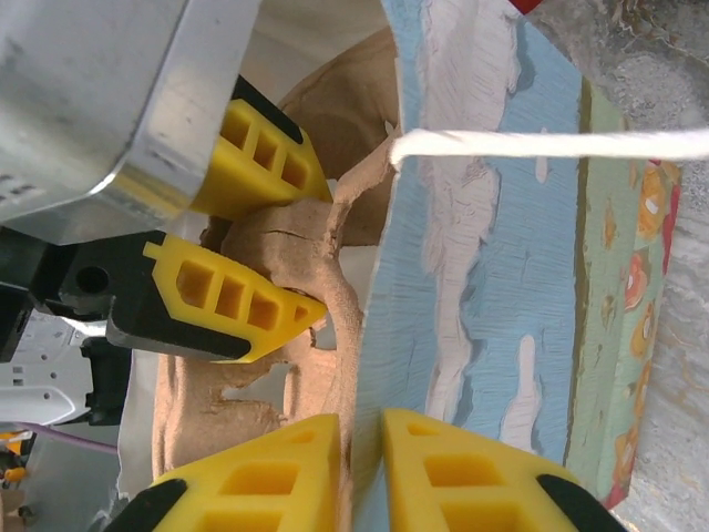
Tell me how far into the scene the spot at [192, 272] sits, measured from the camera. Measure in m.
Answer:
0.113 metres, roughly.
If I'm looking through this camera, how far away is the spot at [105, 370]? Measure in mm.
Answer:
Looks like 425 millimetres.
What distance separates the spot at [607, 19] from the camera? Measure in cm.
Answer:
Estimated at 33.4 centimetres.
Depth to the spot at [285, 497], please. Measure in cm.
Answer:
Around 6.0 centimetres.
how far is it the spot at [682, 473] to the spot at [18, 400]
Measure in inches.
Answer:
They're about 19.6 inches apart.
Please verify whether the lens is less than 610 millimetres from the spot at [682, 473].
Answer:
Yep.
